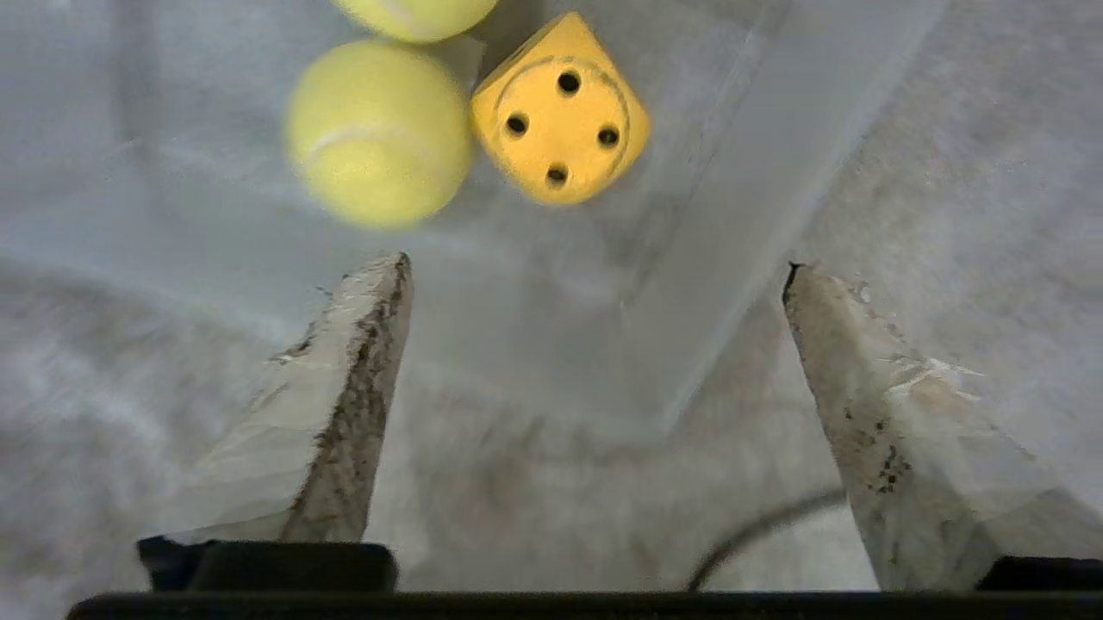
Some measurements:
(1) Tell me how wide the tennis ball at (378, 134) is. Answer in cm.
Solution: Approx. 6.7 cm.
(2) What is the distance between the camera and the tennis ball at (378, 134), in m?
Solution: Approx. 0.190 m.
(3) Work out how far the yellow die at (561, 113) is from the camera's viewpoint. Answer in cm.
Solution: Approx. 18.9 cm.
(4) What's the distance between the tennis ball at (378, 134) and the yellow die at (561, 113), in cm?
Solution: Approx. 6.3 cm.
